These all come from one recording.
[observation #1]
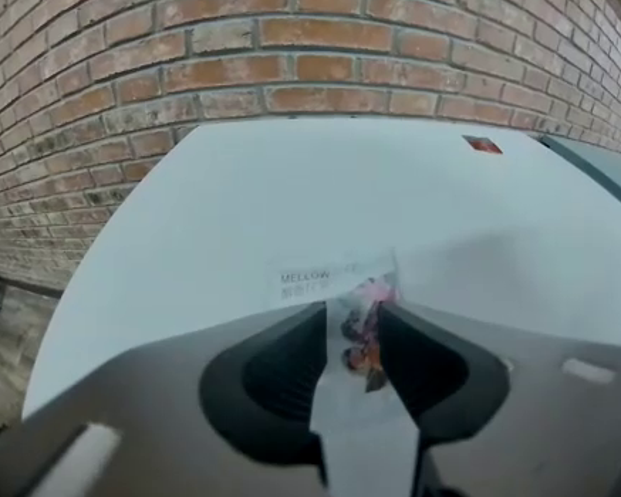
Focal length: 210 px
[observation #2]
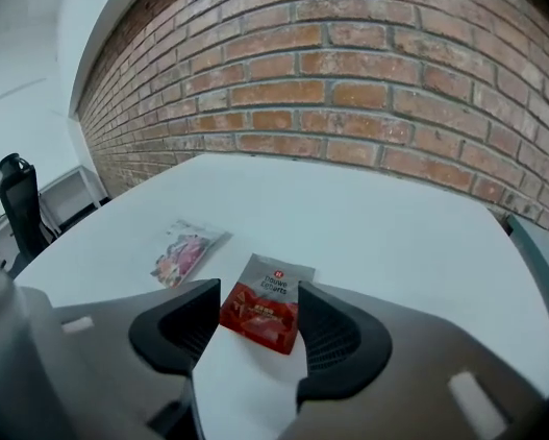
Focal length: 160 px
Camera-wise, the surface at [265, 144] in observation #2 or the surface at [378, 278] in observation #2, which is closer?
the surface at [378, 278] in observation #2
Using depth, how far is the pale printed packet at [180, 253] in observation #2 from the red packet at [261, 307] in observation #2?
9.1cm
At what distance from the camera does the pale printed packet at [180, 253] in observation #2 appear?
13.4cm
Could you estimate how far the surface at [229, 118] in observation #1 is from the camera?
34.5cm
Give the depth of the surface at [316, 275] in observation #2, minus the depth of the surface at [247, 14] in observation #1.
-8.7cm
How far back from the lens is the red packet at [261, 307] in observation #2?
10.4cm
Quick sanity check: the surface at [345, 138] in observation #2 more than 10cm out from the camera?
yes
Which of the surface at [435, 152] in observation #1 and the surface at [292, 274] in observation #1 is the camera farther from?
the surface at [435, 152] in observation #1
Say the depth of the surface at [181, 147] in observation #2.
46.7cm
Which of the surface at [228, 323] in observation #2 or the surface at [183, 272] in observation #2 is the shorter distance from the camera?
the surface at [228, 323] in observation #2
